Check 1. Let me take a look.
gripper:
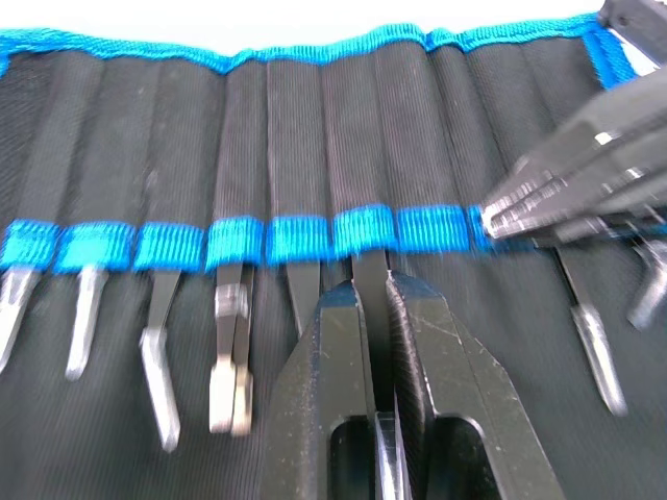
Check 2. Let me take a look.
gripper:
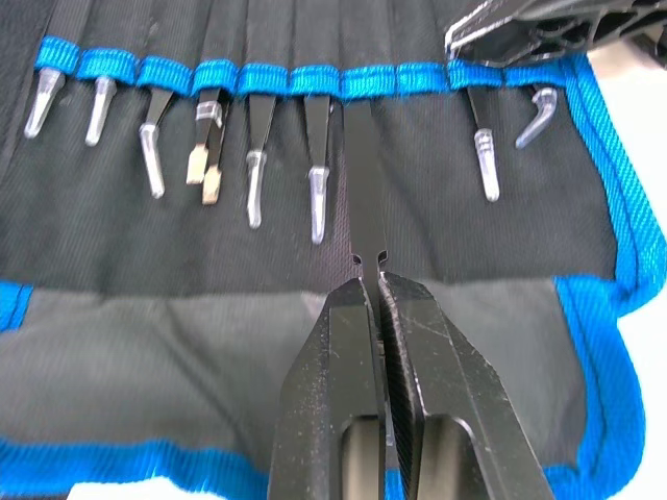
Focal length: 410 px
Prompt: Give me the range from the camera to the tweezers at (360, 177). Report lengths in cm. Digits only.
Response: 13.2

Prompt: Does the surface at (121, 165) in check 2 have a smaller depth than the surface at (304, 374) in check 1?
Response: No

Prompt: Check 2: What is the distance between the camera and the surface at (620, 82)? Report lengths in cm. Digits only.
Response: 14.7

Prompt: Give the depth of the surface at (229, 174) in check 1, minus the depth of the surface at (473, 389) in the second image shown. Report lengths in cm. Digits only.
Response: 6.1

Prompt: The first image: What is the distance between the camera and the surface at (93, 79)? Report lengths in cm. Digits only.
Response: 14.0

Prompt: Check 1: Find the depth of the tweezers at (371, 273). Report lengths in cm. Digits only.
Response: 9.6

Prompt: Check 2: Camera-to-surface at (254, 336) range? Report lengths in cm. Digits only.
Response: 11.2

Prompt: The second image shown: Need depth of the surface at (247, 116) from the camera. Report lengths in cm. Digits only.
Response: 14.5

